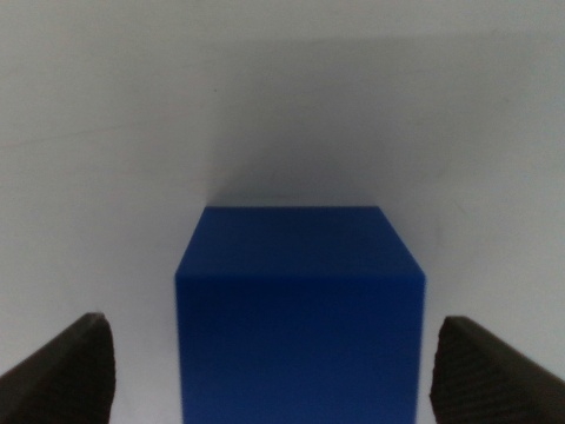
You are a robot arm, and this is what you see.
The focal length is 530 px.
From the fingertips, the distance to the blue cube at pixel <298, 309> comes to 12 mm.
